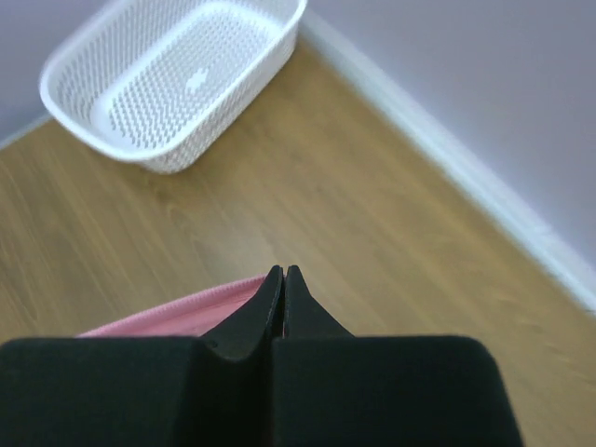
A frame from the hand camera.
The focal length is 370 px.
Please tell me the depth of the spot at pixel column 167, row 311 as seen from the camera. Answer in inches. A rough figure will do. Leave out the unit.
17
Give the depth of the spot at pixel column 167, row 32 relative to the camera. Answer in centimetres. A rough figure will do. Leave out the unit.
58
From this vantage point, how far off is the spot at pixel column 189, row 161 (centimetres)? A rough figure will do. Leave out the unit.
49
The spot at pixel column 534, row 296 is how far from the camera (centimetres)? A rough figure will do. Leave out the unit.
42
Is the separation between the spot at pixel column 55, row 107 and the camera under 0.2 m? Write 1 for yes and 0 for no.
0
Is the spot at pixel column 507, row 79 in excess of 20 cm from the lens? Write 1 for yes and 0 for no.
1
